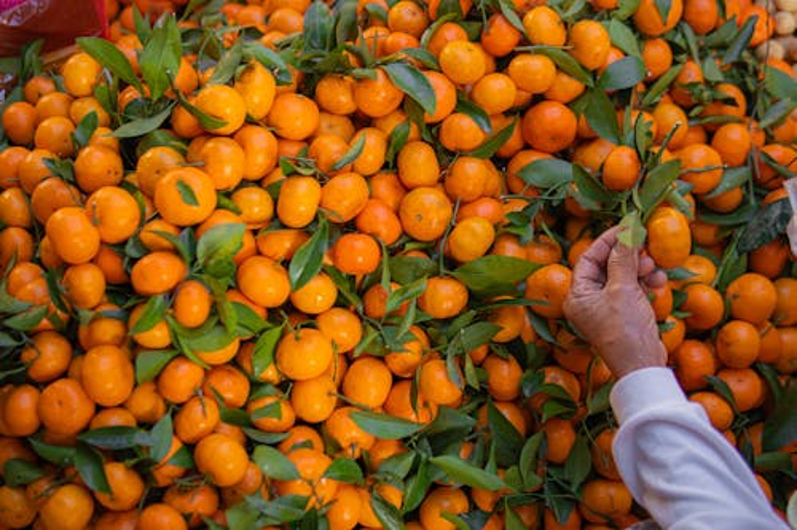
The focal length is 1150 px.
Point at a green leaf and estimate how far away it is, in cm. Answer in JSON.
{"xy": [493, 274], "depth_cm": 108.2}
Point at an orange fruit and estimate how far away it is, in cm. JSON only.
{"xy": [668, 237], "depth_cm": 108.2}
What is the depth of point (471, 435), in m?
1.103
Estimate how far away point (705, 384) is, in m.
1.170
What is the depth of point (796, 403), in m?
1.135
